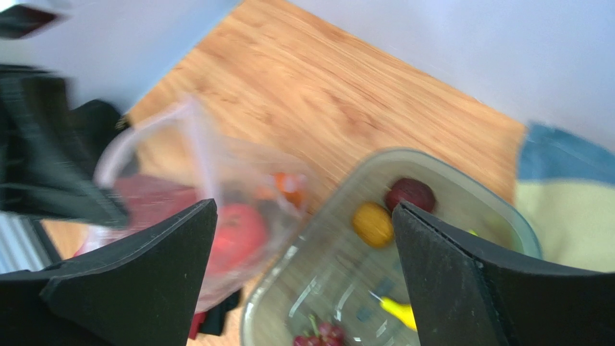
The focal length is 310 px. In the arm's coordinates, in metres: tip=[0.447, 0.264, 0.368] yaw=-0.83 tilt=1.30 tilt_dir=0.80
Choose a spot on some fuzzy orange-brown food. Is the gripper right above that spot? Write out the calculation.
Fuzzy orange-brown food: at (372, 225)
Where the gripper would land: (351, 274)
Offset right in the picture ≈ 0.036 m
Offset up in the picture ≈ 0.062 m
Picture right, in the arm's axes = (cos(yaw), sin(yaw)) = (cos(-0.83), sin(-0.83)) = (0.675, -0.738)
Picture up, in the arm's axes = (-sin(yaw), cos(yaw)) = (0.738, 0.675)
Move = offset right * picture right + offset up * picture up = 0.036 * (0.675, -0.738) + 0.062 * (0.738, 0.675) = (0.070, 0.015) m
Goal = tip + move = (0.447, 0.264) + (0.070, 0.015) = (0.517, 0.279) m
Length of the move = sqrt(0.070^2 + 0.015^2) = 0.072 m
Lined up (within 0.02 m)? 0.072 >= 0.02, so no
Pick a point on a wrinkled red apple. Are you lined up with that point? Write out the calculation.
Wrinkled red apple: at (411, 190)
Where the gripper would land: (351, 274)
Offset right in the picture ≈ 0.092 m
Offset up in the picture ≈ 0.102 m
Picture right, in the arm's axes = (cos(yaw), sin(yaw)) = (cos(-0.83), sin(-0.83)) = (0.675, -0.738)
Picture up, in the arm's axes = (-sin(yaw), cos(yaw)) = (0.738, 0.675)
Move = offset right * picture right + offset up * picture up = 0.092 * (0.675, -0.738) + 0.102 * (0.738, 0.675) = (0.137, 0.001) m
Goal = tip + move = (0.447, 0.264) + (0.137, 0.001) = (0.584, 0.265) m
Length of the move = sqrt(0.137^2 + 0.001^2) = 0.137 m
Lined up (within 0.02 m)? 0.137 >= 0.02, so no
